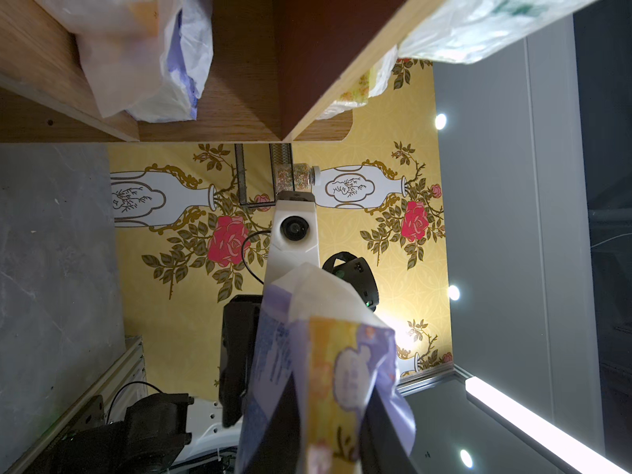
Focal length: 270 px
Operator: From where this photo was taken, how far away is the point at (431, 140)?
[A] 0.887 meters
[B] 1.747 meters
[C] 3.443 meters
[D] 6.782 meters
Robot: A
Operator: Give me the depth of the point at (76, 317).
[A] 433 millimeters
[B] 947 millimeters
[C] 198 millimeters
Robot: A
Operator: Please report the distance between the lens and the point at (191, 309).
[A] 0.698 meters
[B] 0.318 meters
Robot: A
